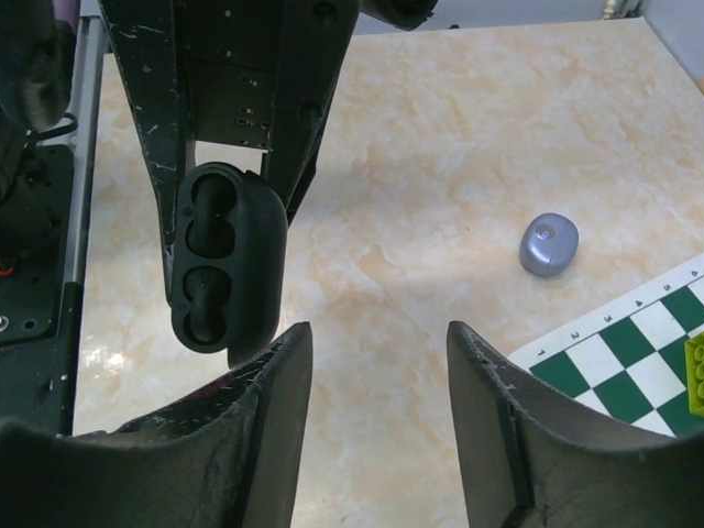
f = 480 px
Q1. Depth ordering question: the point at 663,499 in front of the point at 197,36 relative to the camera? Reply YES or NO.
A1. YES

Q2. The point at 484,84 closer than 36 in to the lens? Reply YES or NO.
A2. YES

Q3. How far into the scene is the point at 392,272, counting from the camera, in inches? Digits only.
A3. 16.6

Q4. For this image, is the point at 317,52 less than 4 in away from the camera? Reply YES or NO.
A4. NO

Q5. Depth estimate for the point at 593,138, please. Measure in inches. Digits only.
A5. 20.2

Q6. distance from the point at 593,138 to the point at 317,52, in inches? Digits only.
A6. 18.3

